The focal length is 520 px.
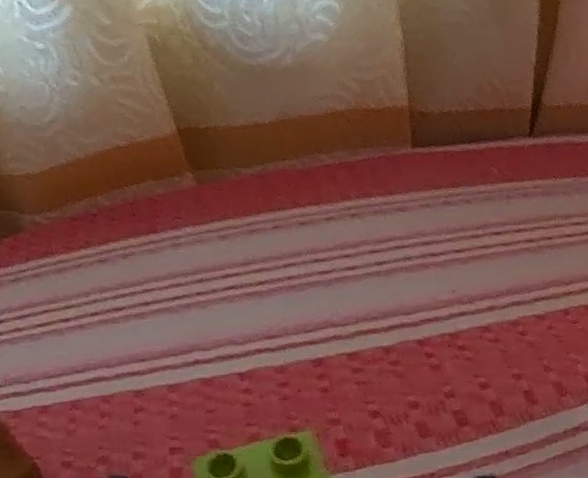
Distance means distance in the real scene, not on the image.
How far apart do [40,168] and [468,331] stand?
26.6 centimetres

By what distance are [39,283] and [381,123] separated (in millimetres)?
234

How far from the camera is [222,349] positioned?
7.88 inches

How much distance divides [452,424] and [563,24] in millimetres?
306

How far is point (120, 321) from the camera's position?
0.727 ft

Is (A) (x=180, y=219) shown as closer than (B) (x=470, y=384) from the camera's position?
No

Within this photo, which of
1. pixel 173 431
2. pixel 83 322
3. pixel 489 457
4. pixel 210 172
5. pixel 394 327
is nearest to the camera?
pixel 489 457

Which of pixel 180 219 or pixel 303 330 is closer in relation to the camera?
pixel 303 330

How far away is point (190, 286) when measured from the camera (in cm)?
23.8

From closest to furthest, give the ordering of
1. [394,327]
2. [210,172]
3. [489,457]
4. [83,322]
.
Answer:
1. [489,457]
2. [394,327]
3. [83,322]
4. [210,172]

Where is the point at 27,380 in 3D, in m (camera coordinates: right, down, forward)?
(-0.115, 0.055, 0.194)

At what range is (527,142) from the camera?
1.178 ft

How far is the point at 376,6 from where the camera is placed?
0.290 m

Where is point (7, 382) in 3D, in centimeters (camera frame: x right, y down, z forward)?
(-12.6, 5.7, 19.4)

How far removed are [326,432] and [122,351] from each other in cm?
9.5

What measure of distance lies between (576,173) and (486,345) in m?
0.197

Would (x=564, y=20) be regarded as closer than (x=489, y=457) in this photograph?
No

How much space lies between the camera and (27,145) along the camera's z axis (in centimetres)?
29.0

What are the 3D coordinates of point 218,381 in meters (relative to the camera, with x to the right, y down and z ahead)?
(-0.028, 0.053, 0.185)

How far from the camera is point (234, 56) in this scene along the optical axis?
0.980 ft

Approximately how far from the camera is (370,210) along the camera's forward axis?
0.933ft

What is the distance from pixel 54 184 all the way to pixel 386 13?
0.757ft

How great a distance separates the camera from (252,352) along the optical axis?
198 millimetres
